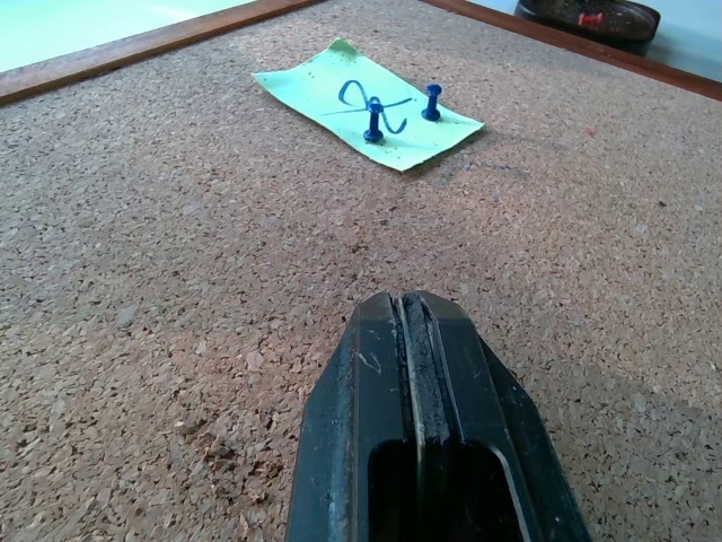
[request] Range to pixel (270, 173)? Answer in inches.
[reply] approx. 6 in
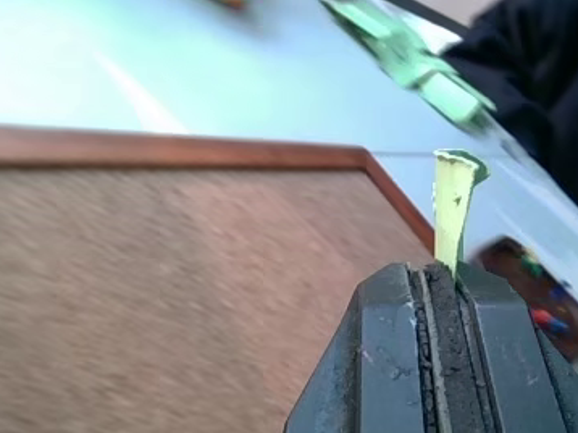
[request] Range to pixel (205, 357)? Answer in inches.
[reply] approx. 8 in
